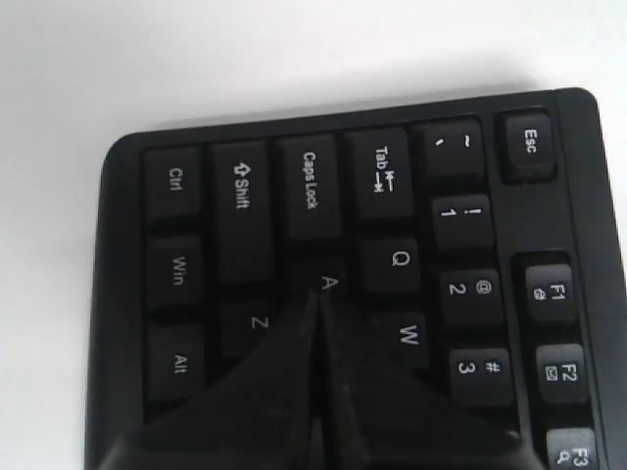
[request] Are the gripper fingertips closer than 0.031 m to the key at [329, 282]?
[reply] Yep.
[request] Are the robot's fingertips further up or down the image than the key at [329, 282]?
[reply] Down.
